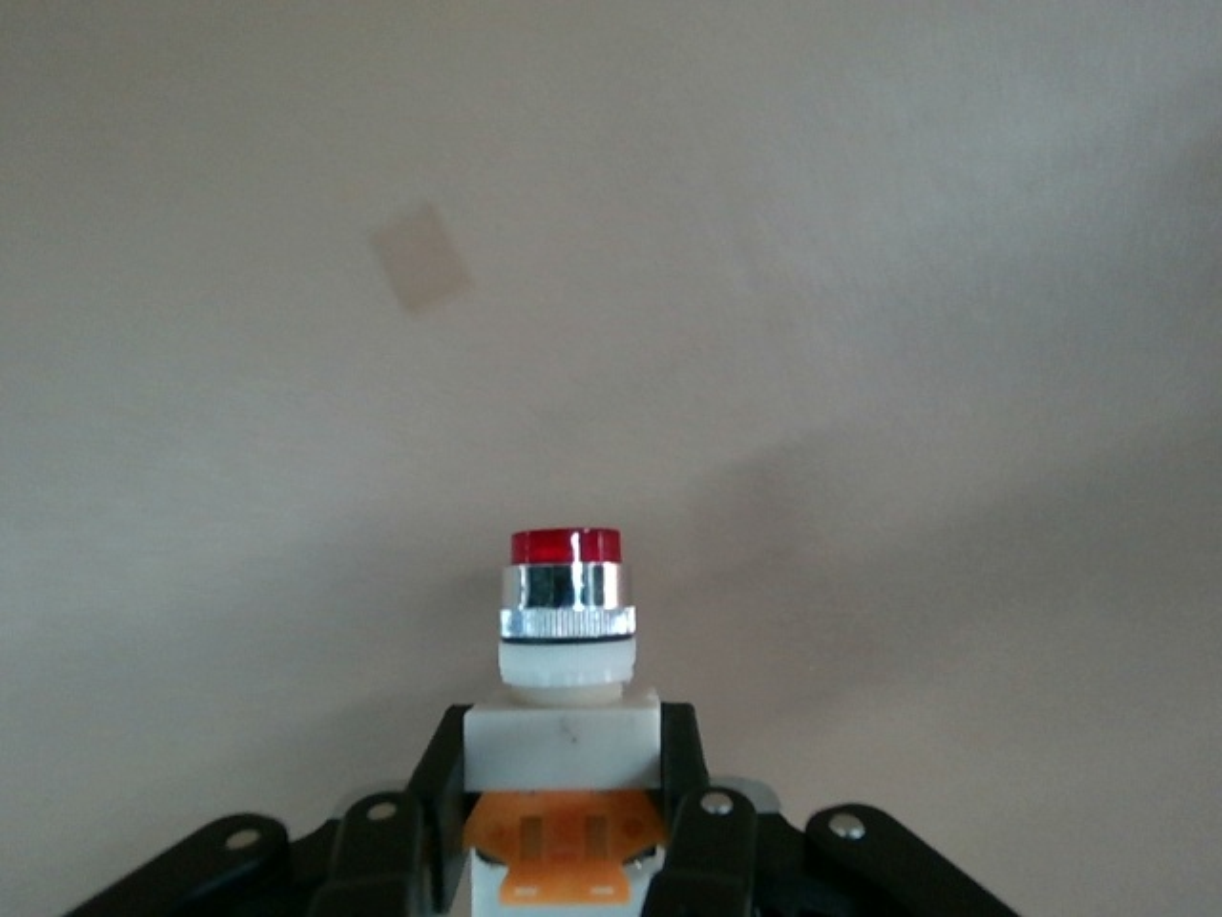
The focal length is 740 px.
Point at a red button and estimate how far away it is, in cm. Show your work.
Location: (541, 545)
Opposite edges: (512, 545), (619, 545)
Size in the image = 619 - 512 = 107 px
Real size ≈ 2.2 cm
Distance from the camera = focal length * real size / size in the image = 740 * 2.2 / 107 = 15.2 cm
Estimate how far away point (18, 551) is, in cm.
24.4
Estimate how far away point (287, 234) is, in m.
0.229
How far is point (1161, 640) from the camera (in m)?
0.223
